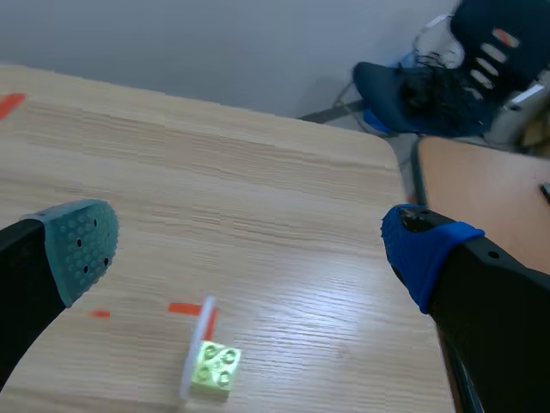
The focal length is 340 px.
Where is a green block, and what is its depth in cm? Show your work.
Location: (216, 361)
Edges: (209, 392), (221, 345)
Span in the image = sqrt((221 - 209)^2 + (392 - 345)^2) = 49 px
Real span ≈ 3.9 cm
Distance = focal length * real span / span in the image = 340 * 3.9 / 49 = 27.1 cm
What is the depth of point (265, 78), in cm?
138.1
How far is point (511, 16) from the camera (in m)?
1.141
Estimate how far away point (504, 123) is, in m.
1.308
